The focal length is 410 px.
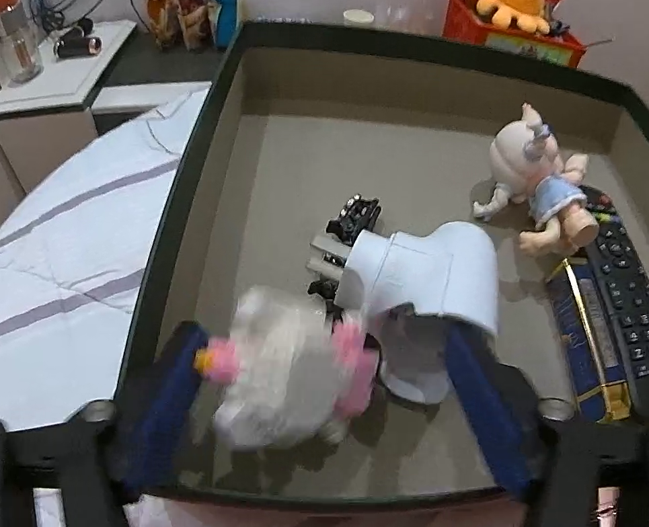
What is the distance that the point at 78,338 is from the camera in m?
0.16

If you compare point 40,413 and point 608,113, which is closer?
point 40,413

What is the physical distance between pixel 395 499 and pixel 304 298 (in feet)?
0.33

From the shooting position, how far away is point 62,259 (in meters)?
0.18

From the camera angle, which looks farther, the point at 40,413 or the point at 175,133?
the point at 175,133

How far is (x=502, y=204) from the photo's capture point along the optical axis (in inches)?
7.89

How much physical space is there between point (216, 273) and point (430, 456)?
11.7 cm

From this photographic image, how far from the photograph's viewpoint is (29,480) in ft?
0.19

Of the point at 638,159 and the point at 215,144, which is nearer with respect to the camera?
the point at 215,144

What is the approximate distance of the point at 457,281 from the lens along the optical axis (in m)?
0.13

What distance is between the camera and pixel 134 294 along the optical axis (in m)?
0.17

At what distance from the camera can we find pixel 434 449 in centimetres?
14.4

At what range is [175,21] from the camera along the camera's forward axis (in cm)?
82.3

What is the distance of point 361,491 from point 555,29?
3.629 ft

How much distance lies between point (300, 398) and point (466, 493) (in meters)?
0.05

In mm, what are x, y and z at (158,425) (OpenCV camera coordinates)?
(-34, 34, 76)

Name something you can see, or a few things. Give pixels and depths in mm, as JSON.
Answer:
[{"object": "doll", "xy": [535, 180], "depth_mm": 185}, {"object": "black-rimmed tray", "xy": [171, 240], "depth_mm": 132}]

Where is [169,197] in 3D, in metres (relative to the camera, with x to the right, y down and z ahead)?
(-0.052, -0.021, 0.130)
